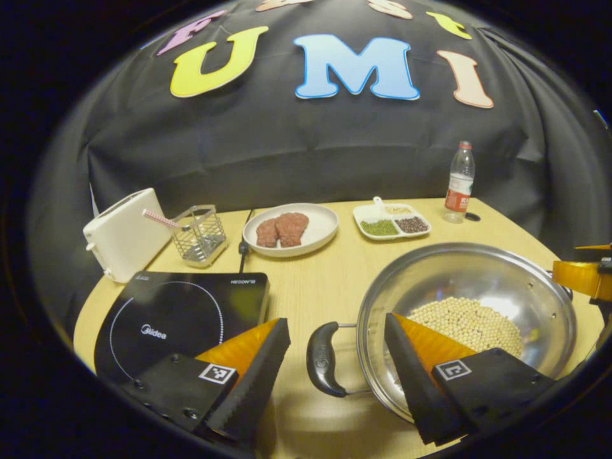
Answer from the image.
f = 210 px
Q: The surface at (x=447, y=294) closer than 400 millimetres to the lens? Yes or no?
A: yes
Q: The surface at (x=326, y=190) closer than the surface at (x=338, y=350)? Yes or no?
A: no
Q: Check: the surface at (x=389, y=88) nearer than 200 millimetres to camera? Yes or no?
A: no
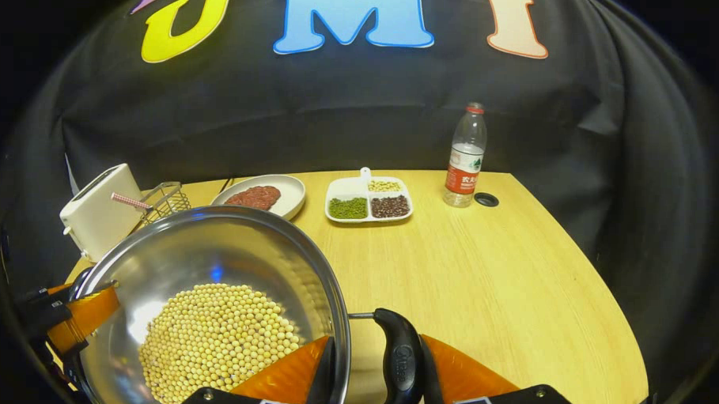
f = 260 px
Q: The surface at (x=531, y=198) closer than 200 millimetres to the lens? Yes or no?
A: no
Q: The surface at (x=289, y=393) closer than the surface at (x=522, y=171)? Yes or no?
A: yes
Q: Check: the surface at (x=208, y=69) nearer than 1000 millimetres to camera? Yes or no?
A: yes
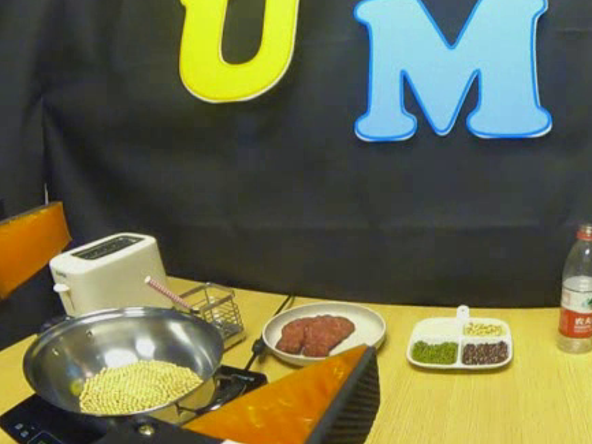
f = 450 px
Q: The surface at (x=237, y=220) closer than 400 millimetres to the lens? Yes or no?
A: no
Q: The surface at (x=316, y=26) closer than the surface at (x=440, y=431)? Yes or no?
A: no
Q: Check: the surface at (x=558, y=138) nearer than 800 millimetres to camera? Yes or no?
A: yes
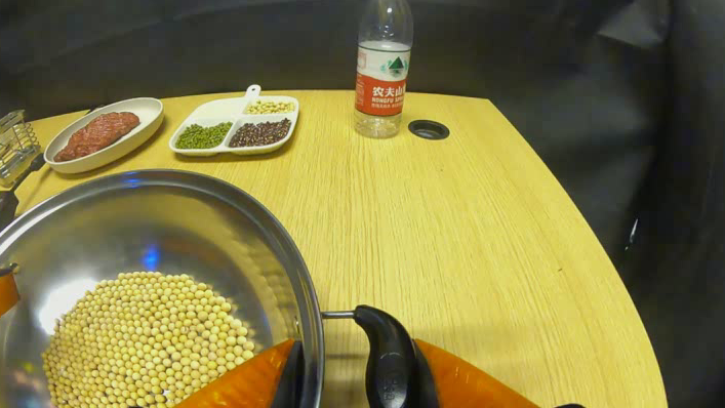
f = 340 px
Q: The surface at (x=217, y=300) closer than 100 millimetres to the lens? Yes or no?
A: no
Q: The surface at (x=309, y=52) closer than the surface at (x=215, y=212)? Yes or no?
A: no
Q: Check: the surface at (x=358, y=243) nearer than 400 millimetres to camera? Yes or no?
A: yes
